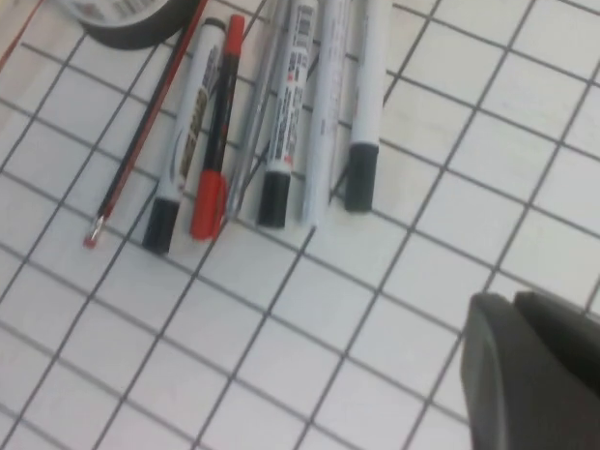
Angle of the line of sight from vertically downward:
15°
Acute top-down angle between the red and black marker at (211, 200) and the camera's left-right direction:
82°
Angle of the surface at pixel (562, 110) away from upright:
90°
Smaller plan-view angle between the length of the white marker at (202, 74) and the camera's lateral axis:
77°
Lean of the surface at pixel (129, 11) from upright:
1°
